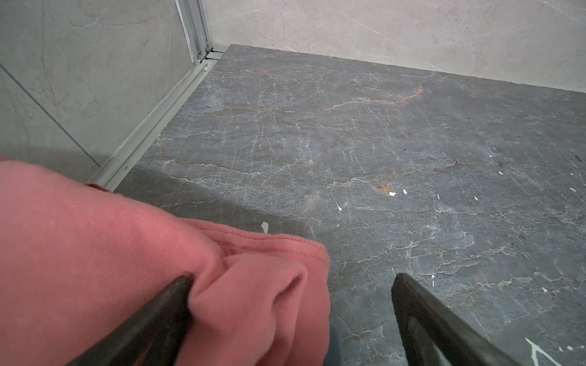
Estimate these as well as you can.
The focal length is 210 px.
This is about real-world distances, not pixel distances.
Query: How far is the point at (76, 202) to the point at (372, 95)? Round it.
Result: 13 inches
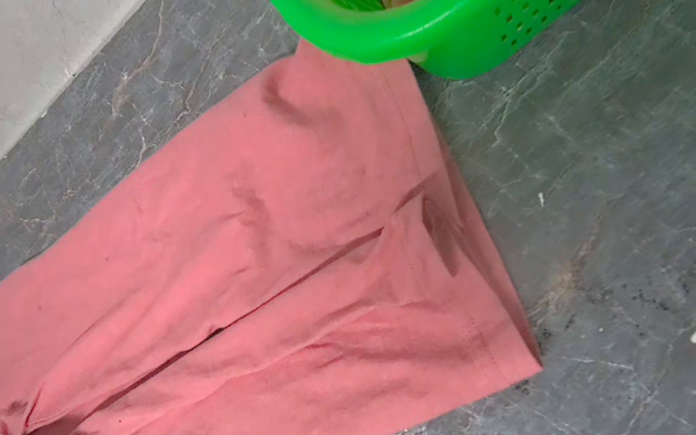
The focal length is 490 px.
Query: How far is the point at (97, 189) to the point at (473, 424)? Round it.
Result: 13 inches
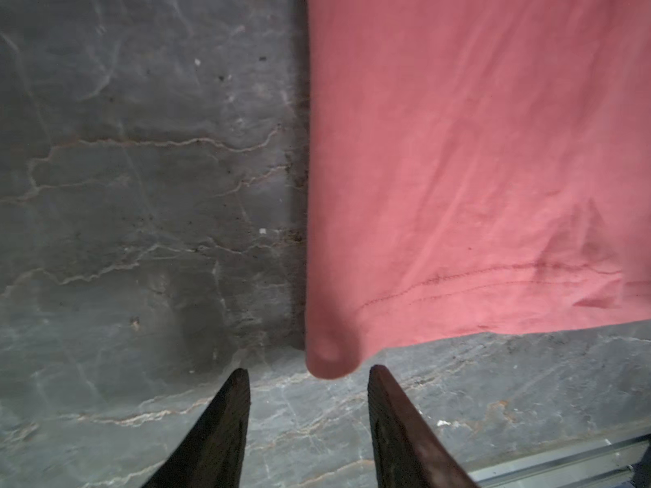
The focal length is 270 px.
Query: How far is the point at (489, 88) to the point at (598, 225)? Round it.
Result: 3 inches
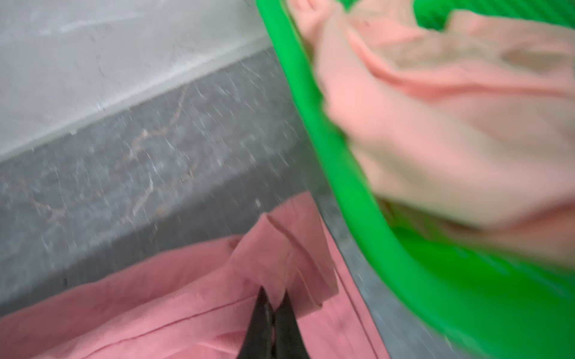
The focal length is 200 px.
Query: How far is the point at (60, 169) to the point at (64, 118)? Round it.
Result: 3 inches
